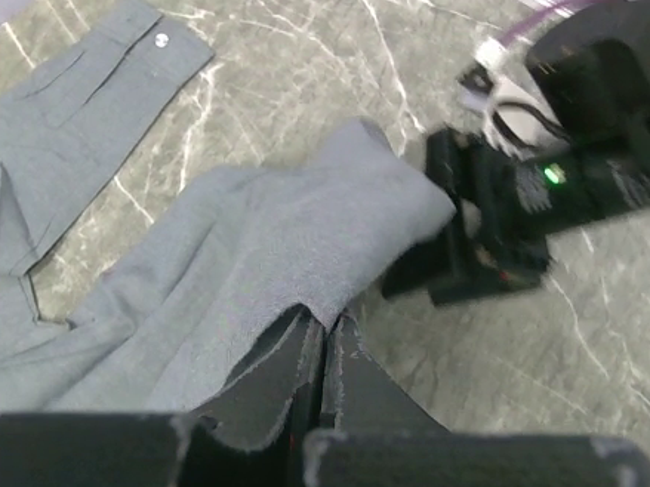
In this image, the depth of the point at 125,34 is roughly 56 centimetres.
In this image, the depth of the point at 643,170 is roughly 28 centimetres.
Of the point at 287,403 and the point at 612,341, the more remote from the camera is the point at 612,341.
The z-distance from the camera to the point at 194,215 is 49 centimetres.
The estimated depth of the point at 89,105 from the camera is 53 centimetres.
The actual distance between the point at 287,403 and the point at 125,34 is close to 55 centimetres.
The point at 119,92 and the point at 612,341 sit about 48 centimetres from each other.
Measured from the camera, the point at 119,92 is 54 centimetres away.
